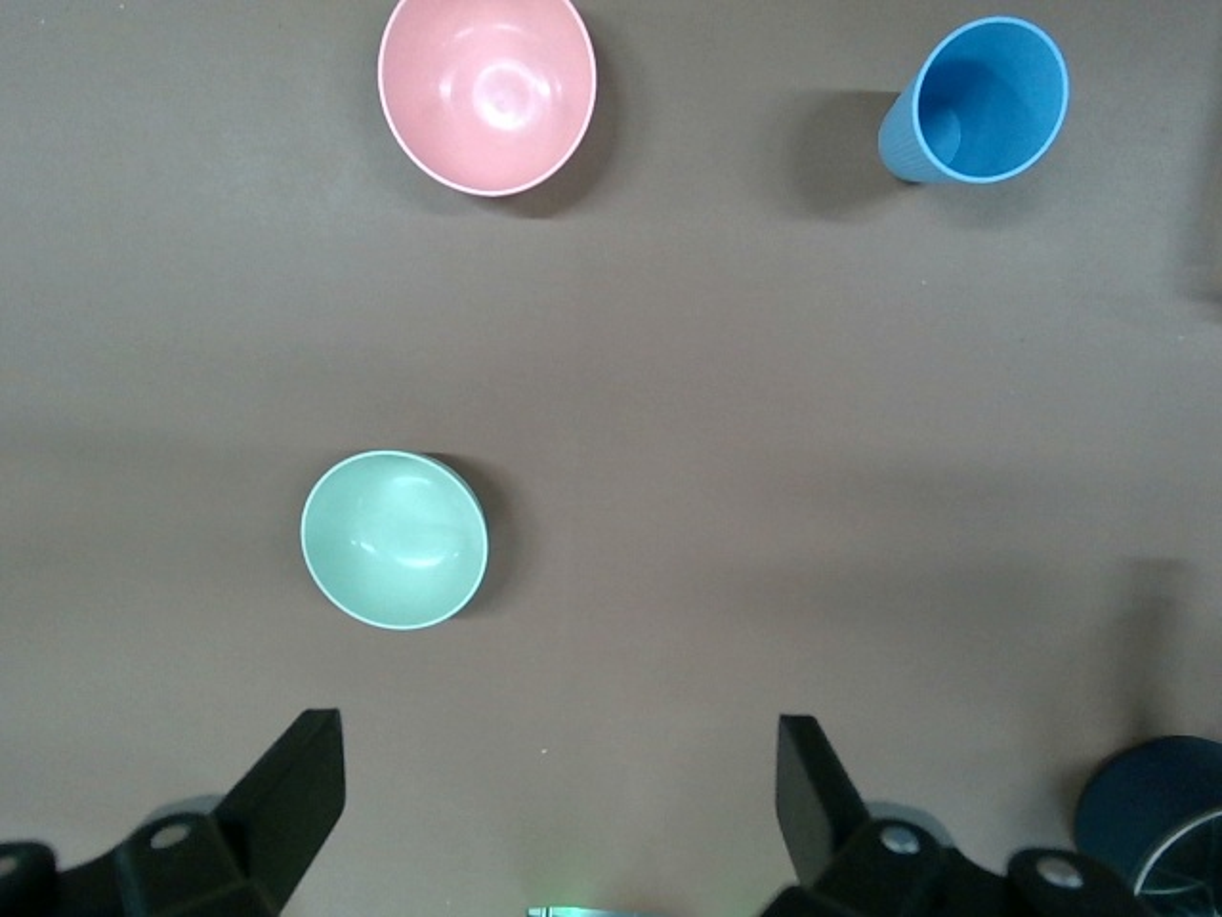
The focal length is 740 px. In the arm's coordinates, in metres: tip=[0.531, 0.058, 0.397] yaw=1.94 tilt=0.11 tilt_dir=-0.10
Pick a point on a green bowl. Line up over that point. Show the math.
Green bowl: pixel (392, 524)
Going straight down, the gripper lands at: (621, 430)
Error right in the image ≈ -0.178 m
Error up in the image ≈ -0.073 m
Image right, in the arm's axes = (cos(yaw), sin(yaw)) = (cos(1.94), sin(1.94)) = (-0.361, 0.933)
Image up, in the arm's axes = (-sin(yaw), cos(yaw)) = (-0.933, -0.361)
Move = error right · image right + error up · image up = -0.178 · (-0.361, 0.933) + (-0.073) · (-0.933, -0.361) = (0.132, -0.140) m
Target = tip + move = (0.531, 0.058) + (0.132, -0.140) = (0.663, -0.082) m
Length of the move = √(0.132² + (-0.140)²) = 0.192 m
Already lined up (within 0.02 m)? 0.192 ≥ 0.02, so no
